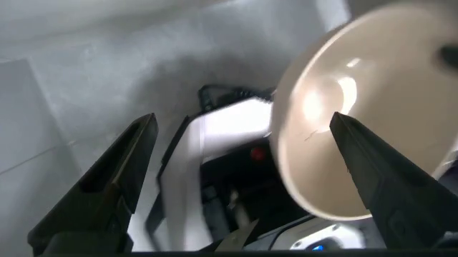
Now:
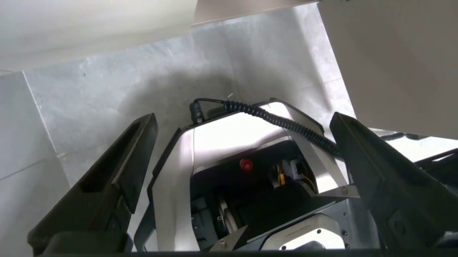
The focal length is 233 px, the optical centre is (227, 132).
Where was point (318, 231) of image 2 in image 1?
[334, 228]
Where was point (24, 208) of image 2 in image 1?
[37, 196]
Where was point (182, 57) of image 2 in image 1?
[190, 40]
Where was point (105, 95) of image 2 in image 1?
[112, 81]
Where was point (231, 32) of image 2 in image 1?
[242, 12]
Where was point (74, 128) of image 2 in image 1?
[83, 115]
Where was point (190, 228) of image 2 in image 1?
[200, 218]
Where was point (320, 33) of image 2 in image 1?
[339, 11]
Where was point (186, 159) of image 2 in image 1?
[195, 148]
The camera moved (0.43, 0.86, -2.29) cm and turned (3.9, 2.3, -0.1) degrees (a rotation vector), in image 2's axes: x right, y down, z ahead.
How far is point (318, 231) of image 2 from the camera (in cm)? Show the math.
Same point in image 1: (334, 228)
Lens distortion: small
Corrected for the turn = (334, 228) rotated by (-3.9, -2.3, 0.1) degrees = (326, 245)
Disparity in y = 245 - 231 = 14 px
Pixels from centre = 245 - 132 = 113 px
Depth = (focal length × move down - pixels from centre × move ahead) / disparity = (233 × 0.86 - 113 × (-2.29)) / 14 = (200.38 - (-258.77)) / 14 = 459.15 / 14 = 32.8 cm
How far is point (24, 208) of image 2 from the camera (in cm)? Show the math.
Same point in image 1: (37, 196)
Lens distortion: small
Corrected for the turn = (37, 196) rotated by (-3.9, -2.3, 0.1) degrees = (16, 216)
Disparity in x = 16 - 24 = -8 px, too small to triangulate
Estimated depth ≈ 47.9 cm
